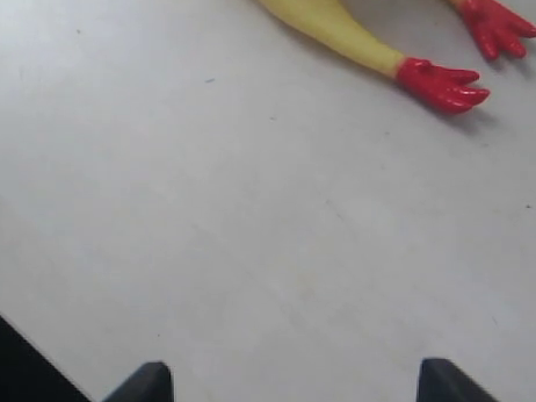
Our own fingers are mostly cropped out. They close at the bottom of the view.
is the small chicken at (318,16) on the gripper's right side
Yes

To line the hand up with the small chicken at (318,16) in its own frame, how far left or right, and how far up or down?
Move the gripper 1.5 cm to the right and 8.0 cm up.

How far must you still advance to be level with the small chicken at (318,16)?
That'd be 22.2 cm.

